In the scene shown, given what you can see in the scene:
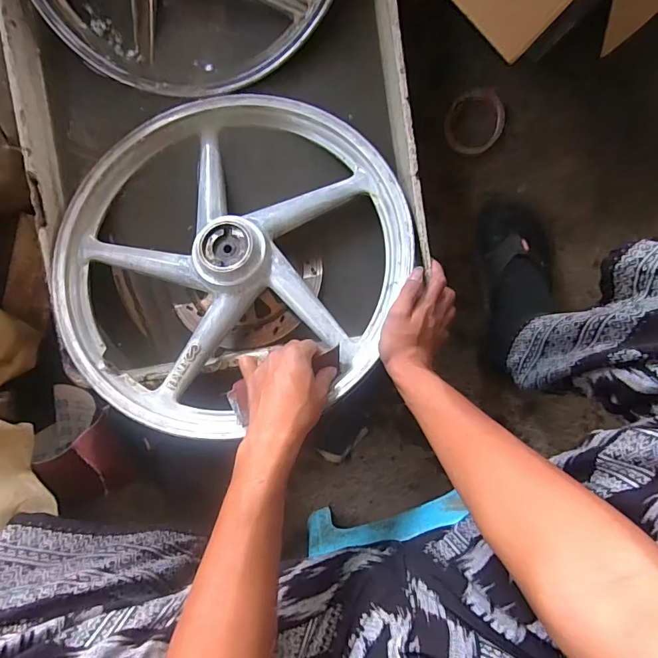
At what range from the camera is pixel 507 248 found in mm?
575

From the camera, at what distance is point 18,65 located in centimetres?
53.2

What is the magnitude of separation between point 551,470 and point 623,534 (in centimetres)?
5.6

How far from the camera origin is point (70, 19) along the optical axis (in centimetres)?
55.7

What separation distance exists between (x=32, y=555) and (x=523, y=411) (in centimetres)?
64.1

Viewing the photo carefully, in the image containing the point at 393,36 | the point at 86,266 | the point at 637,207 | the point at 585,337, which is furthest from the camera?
the point at 637,207

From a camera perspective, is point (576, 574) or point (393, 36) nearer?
point (576, 574)

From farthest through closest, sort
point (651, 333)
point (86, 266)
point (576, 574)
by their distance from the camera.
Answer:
point (86, 266), point (651, 333), point (576, 574)

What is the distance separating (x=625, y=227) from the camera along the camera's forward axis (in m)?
0.614

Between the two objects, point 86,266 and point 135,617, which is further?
point 86,266

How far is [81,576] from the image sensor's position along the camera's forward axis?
0.402m

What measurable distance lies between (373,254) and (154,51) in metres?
0.404

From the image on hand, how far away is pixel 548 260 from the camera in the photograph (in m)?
0.579

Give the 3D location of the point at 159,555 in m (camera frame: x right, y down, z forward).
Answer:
(-0.189, 0.253, 0.470)

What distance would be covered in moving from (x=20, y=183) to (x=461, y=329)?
645 millimetres

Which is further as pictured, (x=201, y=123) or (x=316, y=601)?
(x=201, y=123)

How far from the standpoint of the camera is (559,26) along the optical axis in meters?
0.576

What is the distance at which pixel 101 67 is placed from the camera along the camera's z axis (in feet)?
1.844

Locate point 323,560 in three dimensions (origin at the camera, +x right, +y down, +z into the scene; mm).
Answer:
(-6, 243, 443)

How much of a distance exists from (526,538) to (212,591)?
0.728 ft

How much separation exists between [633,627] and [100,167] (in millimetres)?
677

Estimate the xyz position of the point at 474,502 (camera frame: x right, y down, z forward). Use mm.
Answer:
(110, 131, 318)

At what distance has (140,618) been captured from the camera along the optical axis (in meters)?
0.358
